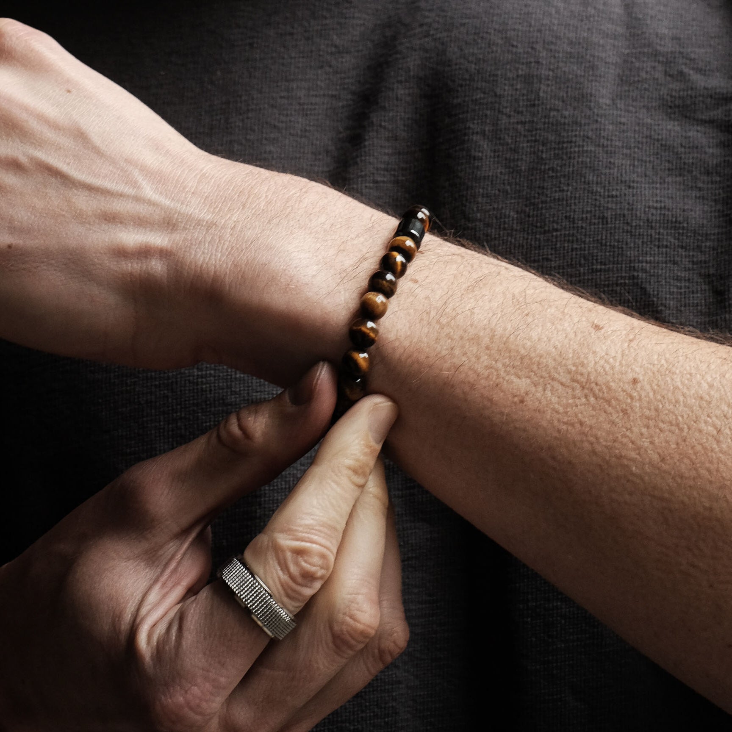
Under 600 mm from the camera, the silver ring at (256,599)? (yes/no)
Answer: Yes.
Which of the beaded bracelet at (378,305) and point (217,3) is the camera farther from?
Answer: Point (217,3).
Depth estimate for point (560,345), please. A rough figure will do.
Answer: Around 293 mm.
